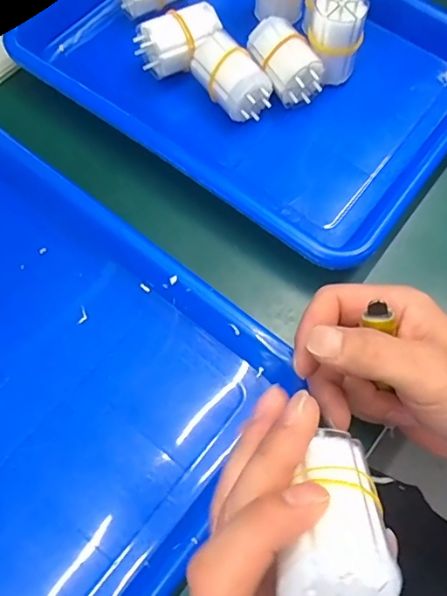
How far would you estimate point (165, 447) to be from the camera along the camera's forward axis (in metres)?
0.300

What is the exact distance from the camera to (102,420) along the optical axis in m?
0.307

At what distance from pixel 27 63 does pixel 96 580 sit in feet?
1.180

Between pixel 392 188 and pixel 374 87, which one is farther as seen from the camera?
pixel 374 87

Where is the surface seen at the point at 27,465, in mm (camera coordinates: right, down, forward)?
(-115, 99, 296)

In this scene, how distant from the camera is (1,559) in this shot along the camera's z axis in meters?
0.277

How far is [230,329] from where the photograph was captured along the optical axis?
1.003 ft

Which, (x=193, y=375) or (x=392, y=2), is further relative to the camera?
(x=392, y=2)

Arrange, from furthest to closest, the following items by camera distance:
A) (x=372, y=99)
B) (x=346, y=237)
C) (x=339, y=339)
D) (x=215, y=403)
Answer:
(x=372, y=99) > (x=346, y=237) > (x=215, y=403) > (x=339, y=339)

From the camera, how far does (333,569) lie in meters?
0.148

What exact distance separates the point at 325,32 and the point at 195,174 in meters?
0.143

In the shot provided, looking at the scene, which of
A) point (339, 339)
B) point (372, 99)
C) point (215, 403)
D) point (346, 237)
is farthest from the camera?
point (372, 99)

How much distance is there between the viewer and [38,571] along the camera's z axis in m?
0.274

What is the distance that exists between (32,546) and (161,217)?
0.741ft

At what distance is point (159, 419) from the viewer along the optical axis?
30.7 centimetres

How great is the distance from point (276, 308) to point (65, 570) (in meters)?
0.200

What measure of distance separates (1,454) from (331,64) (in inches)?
14.16

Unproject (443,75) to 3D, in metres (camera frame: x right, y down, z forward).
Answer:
(0.178, -0.179, 0.392)

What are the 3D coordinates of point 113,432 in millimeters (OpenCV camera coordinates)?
(-67, 83, 304)

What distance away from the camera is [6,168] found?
1.215 ft

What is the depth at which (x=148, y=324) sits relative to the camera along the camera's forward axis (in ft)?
1.087

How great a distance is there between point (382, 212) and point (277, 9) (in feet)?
0.674

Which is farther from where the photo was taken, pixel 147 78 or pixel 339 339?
pixel 147 78
